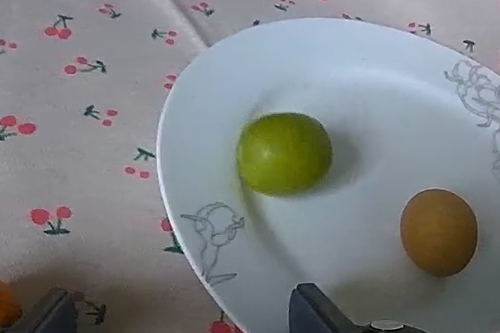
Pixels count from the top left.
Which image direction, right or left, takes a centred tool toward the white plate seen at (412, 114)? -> right
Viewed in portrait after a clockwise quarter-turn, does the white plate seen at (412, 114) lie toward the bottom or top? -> bottom
